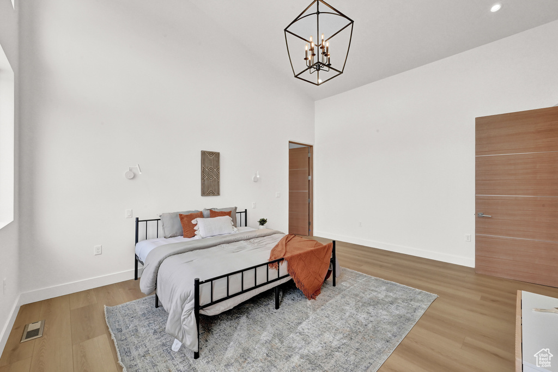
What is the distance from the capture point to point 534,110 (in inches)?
121

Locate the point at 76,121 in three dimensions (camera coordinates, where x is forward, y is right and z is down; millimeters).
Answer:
(2730, -2311, -732)

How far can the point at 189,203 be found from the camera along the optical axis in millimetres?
3641

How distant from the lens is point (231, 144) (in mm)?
4180

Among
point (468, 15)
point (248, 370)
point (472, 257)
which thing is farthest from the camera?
point (472, 257)

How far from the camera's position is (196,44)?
12.3 ft

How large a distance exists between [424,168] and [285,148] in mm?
2597

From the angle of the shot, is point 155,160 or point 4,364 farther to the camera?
point 155,160

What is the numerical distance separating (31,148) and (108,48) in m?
1.46

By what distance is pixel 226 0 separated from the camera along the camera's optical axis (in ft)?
11.4

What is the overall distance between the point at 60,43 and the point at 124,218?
2073mm

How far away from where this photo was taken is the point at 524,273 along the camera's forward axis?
10.2ft

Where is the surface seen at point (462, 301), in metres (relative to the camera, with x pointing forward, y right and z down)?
(2.58, 1.98, 1.24)

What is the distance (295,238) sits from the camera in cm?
298

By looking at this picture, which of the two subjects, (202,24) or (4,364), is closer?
(4,364)

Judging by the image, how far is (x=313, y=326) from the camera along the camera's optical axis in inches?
83.2

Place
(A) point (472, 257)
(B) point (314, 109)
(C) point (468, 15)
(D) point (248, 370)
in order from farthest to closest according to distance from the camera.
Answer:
(B) point (314, 109), (A) point (472, 257), (C) point (468, 15), (D) point (248, 370)

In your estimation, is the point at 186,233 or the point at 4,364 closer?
the point at 4,364

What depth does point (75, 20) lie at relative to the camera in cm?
273

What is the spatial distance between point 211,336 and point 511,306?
2995 mm

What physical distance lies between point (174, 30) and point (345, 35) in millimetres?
2540

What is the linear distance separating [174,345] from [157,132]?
2627mm

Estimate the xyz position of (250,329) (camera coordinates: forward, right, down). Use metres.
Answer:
(2.06, -0.25, 1.23)
